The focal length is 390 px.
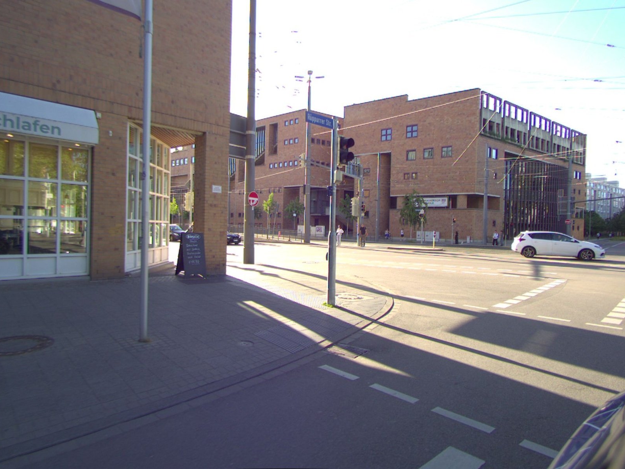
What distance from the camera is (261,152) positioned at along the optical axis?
74.7 meters

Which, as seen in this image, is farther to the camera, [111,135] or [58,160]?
[111,135]

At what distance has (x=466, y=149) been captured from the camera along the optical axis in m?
54.4

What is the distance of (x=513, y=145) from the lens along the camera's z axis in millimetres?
59335

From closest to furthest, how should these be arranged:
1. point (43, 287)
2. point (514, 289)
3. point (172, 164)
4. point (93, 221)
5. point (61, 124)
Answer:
1. point (43, 287)
2. point (61, 124)
3. point (93, 221)
4. point (514, 289)
5. point (172, 164)

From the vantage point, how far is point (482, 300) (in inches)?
342

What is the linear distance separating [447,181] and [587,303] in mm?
49866

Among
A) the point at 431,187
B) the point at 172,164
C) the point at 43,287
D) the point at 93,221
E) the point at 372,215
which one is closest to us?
the point at 43,287

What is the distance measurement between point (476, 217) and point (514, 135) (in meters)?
15.3

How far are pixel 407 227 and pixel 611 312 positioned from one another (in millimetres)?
52241

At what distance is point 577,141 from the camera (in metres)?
74.4

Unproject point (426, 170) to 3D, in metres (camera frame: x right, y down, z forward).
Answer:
(16.39, -8.94, 57.47)

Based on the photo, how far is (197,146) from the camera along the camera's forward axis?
428 inches

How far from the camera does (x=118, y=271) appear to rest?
8.94 m

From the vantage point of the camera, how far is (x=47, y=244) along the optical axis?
8.09 metres

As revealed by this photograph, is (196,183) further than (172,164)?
No

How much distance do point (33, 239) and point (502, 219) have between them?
2372 inches

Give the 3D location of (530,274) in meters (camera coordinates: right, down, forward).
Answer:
(7.22, 1.28, 13.50)

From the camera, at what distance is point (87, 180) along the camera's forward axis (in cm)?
857

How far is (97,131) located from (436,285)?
935 cm

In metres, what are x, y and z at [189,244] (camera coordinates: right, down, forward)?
(-3.23, 0.26, 9.93)

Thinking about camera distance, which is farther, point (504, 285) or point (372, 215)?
point (372, 215)

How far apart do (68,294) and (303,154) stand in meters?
20.5
